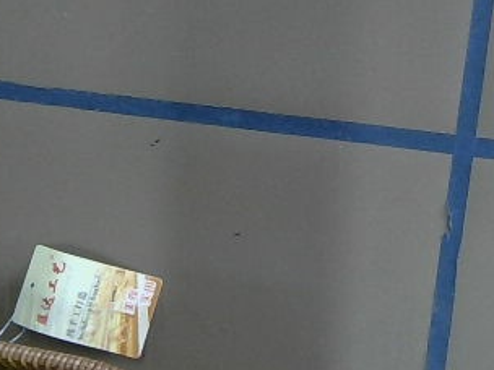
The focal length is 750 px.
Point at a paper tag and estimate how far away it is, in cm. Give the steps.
Position in the image: (77, 301)
Endpoints: (22, 284), (149, 319)
Apparent size = sqrt((149 - 22)^2 + (319 - 284)^2) = 132 px
Real size ≈ 7.0 cm
Depth = focal length * real size / apparent size = 750 * 7.0 / 132 = 39.8 cm
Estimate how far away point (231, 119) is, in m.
0.389
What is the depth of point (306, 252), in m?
0.385
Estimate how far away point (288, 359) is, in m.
0.387
